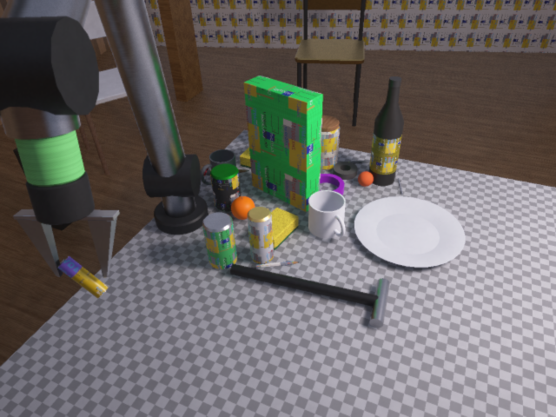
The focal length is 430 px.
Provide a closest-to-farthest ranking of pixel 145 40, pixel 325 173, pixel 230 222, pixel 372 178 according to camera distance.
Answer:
pixel 145 40
pixel 230 222
pixel 372 178
pixel 325 173

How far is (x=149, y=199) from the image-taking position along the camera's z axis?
234.3cm

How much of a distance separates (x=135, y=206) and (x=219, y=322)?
1.593 m

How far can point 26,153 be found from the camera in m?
0.491

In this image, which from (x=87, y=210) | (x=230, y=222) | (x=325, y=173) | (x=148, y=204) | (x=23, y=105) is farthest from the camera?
(x=148, y=204)

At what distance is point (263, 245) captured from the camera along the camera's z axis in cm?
94.8

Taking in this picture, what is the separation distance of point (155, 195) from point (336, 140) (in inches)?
21.16

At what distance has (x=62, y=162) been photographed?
1.659 feet

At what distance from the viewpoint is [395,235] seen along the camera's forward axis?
1.043 meters

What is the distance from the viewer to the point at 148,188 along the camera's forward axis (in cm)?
100.6

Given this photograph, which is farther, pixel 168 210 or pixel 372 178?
pixel 372 178

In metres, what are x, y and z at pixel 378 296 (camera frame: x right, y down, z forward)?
(0.205, 0.180, 0.870)

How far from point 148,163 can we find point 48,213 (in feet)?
1.623

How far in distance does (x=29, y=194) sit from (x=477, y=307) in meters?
0.824

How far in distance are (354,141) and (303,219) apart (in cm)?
177.8

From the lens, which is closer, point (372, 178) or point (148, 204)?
point (372, 178)

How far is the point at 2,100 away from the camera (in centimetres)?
45.2

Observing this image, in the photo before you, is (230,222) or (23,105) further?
(230,222)

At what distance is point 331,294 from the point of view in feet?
2.919

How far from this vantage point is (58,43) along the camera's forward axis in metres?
0.440

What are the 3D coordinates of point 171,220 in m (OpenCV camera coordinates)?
(-0.268, 0.030, 1.071)

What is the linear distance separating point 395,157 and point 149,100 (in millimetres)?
665

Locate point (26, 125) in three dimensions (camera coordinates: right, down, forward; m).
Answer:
(-0.277, -0.091, 0.469)
